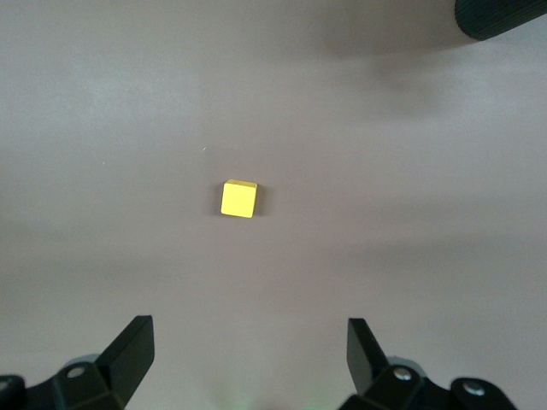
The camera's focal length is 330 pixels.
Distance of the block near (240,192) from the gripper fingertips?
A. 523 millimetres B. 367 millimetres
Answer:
B
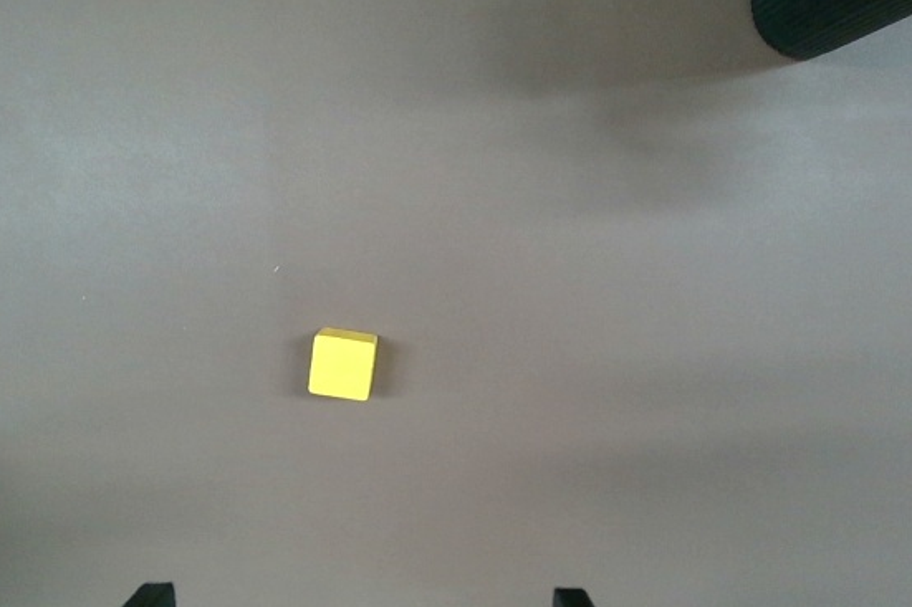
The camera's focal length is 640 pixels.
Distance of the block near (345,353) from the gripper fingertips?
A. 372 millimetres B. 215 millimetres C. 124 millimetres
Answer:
A
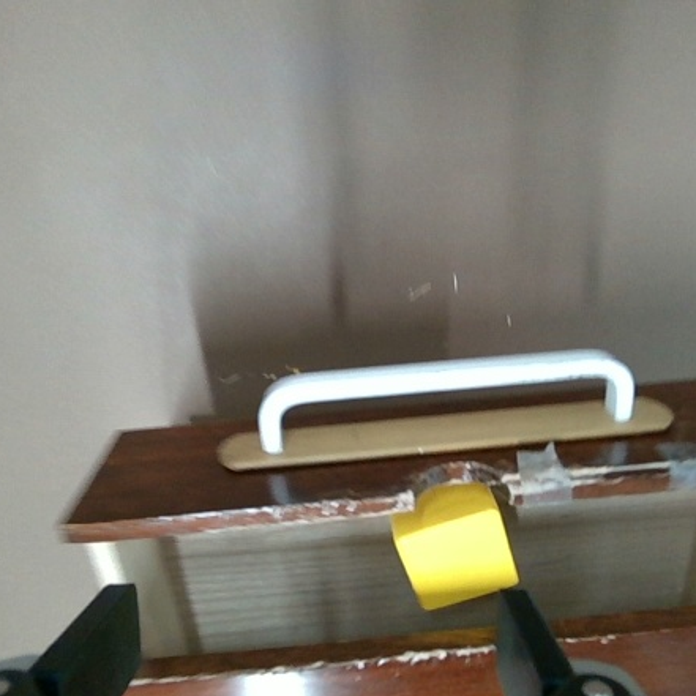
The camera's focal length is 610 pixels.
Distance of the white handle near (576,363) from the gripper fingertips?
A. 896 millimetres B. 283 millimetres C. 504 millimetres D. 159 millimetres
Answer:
D
